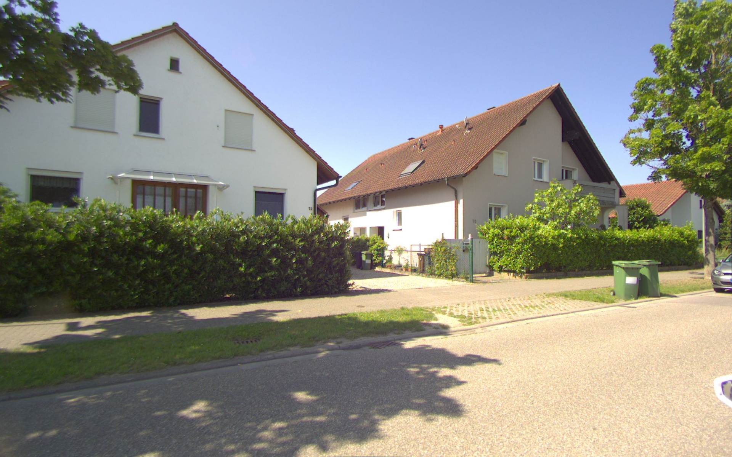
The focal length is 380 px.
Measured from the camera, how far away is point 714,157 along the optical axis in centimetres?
1401

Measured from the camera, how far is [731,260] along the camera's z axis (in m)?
12.2

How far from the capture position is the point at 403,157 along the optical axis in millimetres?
26754

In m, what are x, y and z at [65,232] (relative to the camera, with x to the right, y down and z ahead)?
(-6.16, 0.02, 7.62)

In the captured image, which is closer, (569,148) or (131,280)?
(131,280)

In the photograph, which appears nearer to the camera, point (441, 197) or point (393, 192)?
point (441, 197)

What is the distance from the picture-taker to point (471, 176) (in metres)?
18.7

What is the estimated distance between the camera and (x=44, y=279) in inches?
298

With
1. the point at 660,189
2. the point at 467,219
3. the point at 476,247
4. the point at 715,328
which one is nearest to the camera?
the point at 715,328

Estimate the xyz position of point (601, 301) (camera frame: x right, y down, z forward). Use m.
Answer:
(5.93, 1.73, 9.57)

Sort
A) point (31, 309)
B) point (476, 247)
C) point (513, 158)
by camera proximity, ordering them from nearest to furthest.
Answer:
point (31, 309), point (476, 247), point (513, 158)

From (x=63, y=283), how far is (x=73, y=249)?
686mm

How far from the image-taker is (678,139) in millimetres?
17162

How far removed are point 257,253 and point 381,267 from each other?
974 centimetres

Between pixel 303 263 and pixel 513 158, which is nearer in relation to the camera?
pixel 303 263

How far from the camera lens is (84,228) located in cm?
791

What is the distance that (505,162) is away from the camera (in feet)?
65.7

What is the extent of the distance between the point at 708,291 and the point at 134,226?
53.3 feet

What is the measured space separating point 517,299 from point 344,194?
60.8ft

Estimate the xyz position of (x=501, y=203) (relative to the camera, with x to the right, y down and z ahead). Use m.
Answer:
(7.09, -1.42, 20.05)

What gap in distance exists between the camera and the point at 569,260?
1709 cm

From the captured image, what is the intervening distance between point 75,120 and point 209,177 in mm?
4076

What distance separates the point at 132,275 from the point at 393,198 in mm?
16614
